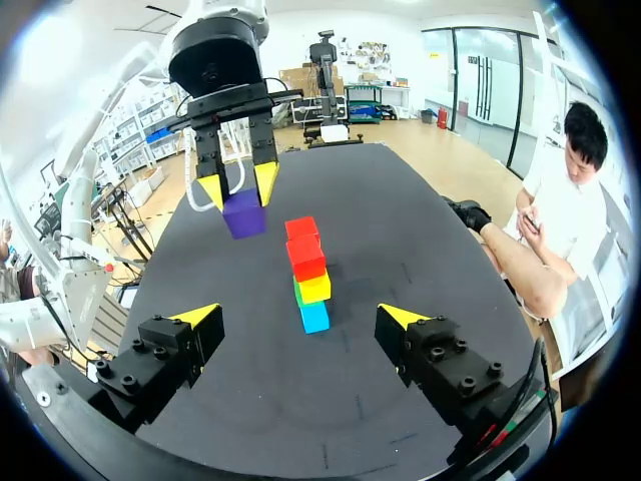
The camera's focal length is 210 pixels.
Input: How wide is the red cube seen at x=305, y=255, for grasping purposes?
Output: roughly 3.0 centimeters
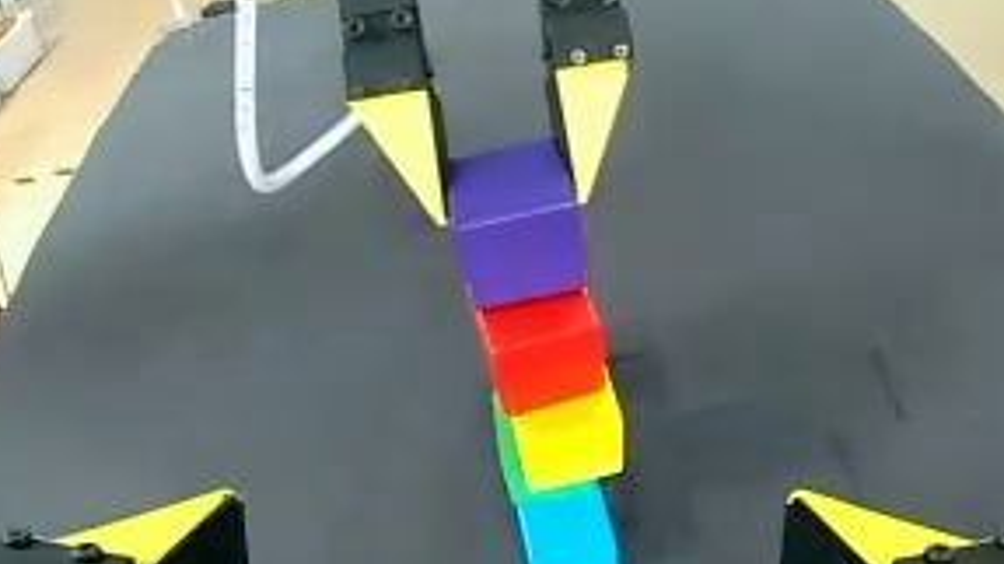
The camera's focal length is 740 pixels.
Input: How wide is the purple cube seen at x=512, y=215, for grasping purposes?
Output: roughly 3.0 centimeters
